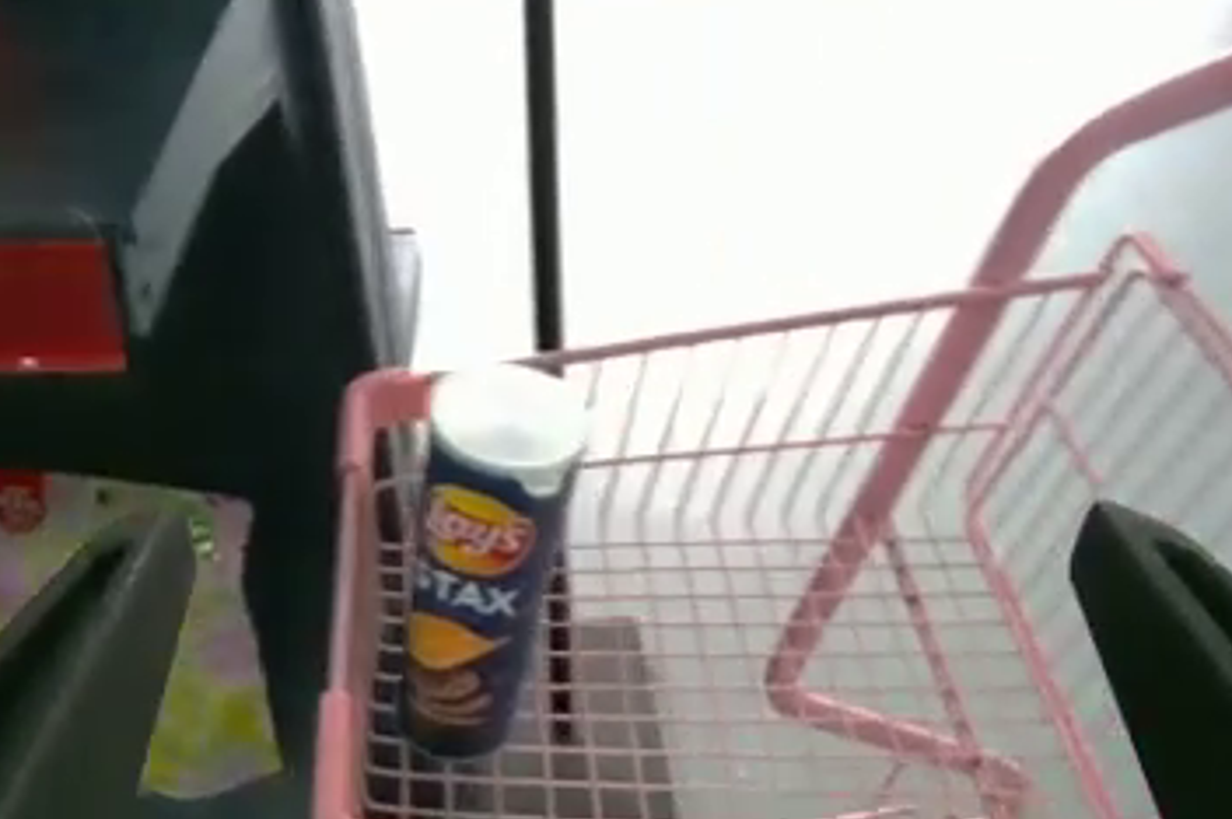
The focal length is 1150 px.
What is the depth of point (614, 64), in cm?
278.1
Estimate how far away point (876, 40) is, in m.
2.93
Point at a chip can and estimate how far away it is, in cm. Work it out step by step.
Pixel: (509, 421)
Endpoints: (416, 555), (548, 570)
Size in pixels = √((548 - 416)² + (570 - 555)²) = 133 px
True size ≈ 5.9 cm
Distance = focal length × true size / size in pixels = 1150 × 5.9 / 133 = 51.0 cm
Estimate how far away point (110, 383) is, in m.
0.78
